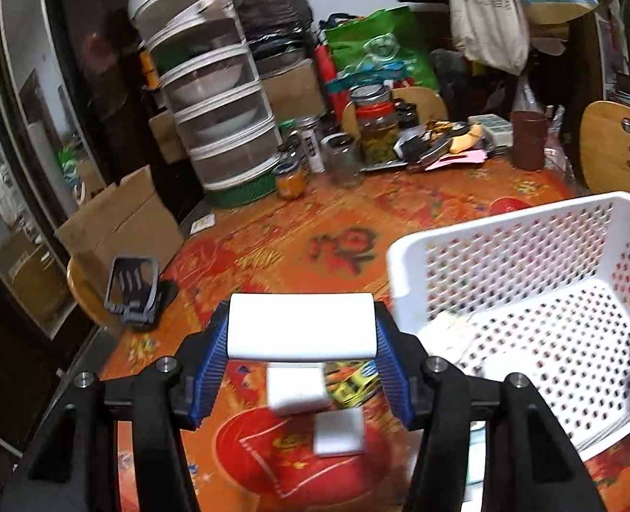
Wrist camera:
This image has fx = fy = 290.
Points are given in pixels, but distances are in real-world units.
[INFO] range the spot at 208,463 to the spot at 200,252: 49.0 cm
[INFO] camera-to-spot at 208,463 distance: 26.9 cm
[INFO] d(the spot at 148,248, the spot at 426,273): 58.2 cm
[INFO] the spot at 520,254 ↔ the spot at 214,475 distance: 42.6 cm
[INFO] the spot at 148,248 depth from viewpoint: 59.4 cm
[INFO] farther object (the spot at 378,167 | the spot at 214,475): the spot at 378,167
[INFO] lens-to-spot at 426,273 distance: 29.2 cm
